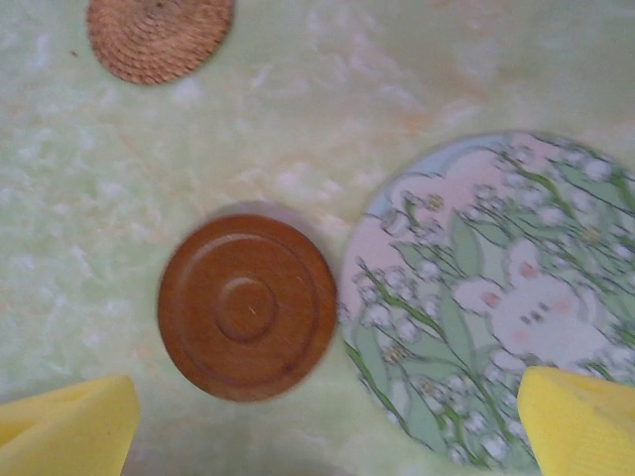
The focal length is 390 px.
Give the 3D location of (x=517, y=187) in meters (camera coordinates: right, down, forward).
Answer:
(0.108, -0.028, 0.210)

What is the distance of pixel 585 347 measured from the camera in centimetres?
19.7

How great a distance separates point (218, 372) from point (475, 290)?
0.154 meters

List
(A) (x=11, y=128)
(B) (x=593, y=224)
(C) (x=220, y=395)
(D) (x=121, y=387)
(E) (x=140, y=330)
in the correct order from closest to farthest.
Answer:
(D) (x=121, y=387), (B) (x=593, y=224), (C) (x=220, y=395), (E) (x=140, y=330), (A) (x=11, y=128)

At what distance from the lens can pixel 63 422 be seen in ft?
0.227

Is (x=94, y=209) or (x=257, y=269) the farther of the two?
(x=94, y=209)

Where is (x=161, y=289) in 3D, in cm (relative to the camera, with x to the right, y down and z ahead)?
(-9.7, 3.1, 23.5)

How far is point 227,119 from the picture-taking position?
246 millimetres

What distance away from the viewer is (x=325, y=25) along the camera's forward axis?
0.239 metres

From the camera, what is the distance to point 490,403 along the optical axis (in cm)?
20.4

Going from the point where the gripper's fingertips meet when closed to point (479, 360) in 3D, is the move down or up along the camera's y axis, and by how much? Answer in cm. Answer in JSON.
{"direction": "down", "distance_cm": 2.9}

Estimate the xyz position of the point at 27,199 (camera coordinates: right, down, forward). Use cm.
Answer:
(-20.7, -2.7, 27.0)

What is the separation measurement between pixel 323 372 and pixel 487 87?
7.41 inches

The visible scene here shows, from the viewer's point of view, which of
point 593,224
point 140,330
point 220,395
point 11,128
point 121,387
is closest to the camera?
point 121,387

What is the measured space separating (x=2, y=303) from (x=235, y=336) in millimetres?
176

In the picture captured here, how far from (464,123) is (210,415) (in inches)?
9.03

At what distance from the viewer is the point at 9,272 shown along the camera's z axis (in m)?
0.267

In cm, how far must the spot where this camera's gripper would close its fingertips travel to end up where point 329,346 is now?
13.4

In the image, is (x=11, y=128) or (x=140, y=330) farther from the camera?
(x=11, y=128)

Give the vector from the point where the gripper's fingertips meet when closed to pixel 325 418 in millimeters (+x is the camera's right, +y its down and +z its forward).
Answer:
(2, 68, 129)

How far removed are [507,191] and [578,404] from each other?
159 millimetres

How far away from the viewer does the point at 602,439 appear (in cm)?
6.7

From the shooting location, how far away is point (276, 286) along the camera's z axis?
0.224 m

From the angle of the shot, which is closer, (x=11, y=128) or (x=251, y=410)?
(x=251, y=410)

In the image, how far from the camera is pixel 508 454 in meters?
0.201

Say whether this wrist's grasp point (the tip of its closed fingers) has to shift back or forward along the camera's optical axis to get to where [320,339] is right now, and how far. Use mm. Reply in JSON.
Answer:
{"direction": "forward", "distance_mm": 123}

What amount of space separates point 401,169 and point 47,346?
260 millimetres
